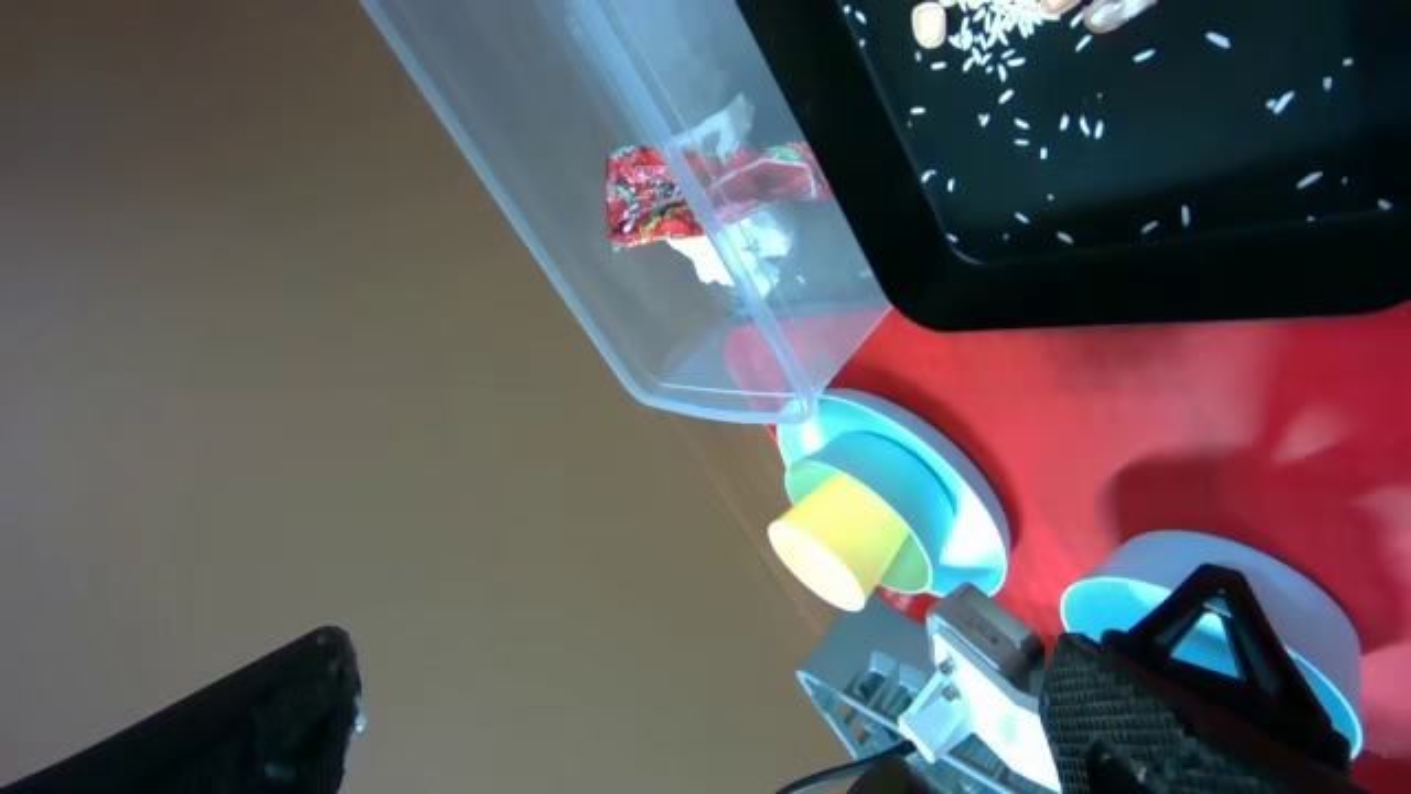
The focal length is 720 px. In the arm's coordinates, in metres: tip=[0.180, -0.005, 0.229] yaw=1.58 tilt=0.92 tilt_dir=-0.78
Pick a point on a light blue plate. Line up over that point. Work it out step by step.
Light blue plate: pixel (973, 559)
Going straight down, the gripper lands: above the image
Offset right in the image ≈ 0.039 m
Offset up in the image ≈ -0.355 m
Image right, in the arm's axes = (cos(yaw), sin(yaw)) = (cos(1.58), sin(1.58)) = (-0.009, 1.000)
Image up, in the arm's axes = (-sin(yaw), cos(yaw)) = (-1.000, -0.009)
Move = offset right × image right + offset up × image up = 0.039 × (-0.009, 1.000) + (-0.355) × (-1.000, -0.009) = (0.355, 0.042) m
Target = tip + move = (0.180, -0.005) + (0.355, 0.042) = (0.535, 0.037) m
Distance to move = √(0.355² + 0.042²) = 0.357 m
Lined up before the move (within 0.02 m)? 0.357 ≥ 0.02, so no
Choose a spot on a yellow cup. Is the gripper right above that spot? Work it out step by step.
Yellow cup: pixel (841, 532)
Going straight down, the gripper lands: above the image
Offset right in the image ≈ -0.031 m
Offset up in the image ≈ -0.315 m
Image right, in the arm's axes = (cos(yaw), sin(yaw)) = (cos(1.58), sin(1.58)) = (-0.009, 1.000)
Image up, in the arm's axes = (-sin(yaw), cos(yaw)) = (-1.000, -0.009)
Move = offset right × image right + offset up × image up = -0.031 × (-0.009, 1.000) + (-0.315) × (-1.000, -0.009) = (0.315, -0.028) m
Target = tip + move = (0.180, -0.005) + (0.315, -0.028) = (0.495, -0.033) m
Distance to move = √(0.315² + (-0.028)²) = 0.316 m
Lined up (within 0.02 m)? 0.316 ≥ 0.02, so no
